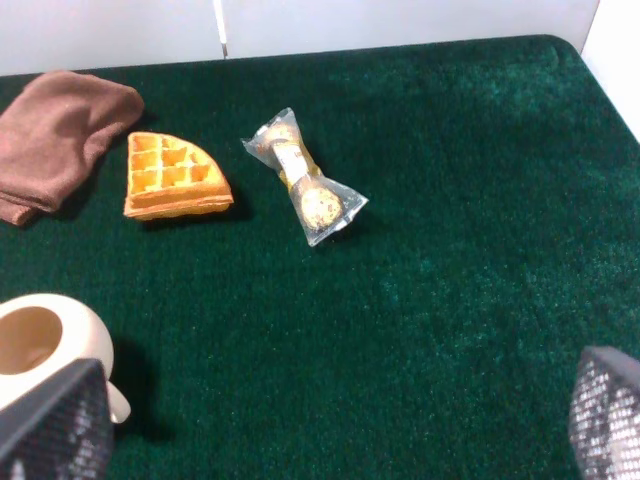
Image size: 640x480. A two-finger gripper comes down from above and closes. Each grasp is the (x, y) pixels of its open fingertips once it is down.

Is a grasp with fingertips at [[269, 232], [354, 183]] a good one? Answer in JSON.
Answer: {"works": true}

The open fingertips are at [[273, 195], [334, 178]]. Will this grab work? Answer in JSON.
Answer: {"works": true}

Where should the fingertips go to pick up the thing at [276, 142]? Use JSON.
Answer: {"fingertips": [[270, 194], [329, 170]]}

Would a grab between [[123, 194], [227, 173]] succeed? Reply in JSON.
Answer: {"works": true}

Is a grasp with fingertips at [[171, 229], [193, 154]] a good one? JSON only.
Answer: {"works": true}

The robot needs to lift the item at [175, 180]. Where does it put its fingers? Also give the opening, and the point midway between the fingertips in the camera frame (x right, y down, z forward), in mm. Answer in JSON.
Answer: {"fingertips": [[121, 196], [228, 171]], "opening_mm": 90, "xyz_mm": [-124, -48, 518]}

